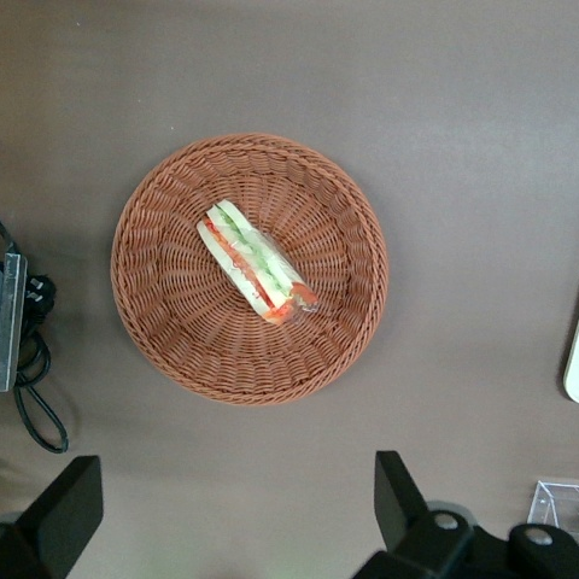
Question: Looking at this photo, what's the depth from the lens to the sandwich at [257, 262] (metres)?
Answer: In this image, the depth of the sandwich at [257, 262] is roughly 0.442 metres.

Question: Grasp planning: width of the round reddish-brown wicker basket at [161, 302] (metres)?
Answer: The true width of the round reddish-brown wicker basket at [161, 302] is 0.291 metres.

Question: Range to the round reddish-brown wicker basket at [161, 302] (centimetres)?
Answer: The estimated depth of the round reddish-brown wicker basket at [161, 302] from the camera is 54.0 centimetres.

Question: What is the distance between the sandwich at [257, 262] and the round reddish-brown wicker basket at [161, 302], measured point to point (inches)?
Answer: The round reddish-brown wicker basket at [161, 302] lies at a distance from the sandwich at [257, 262] of about 6.4 inches.

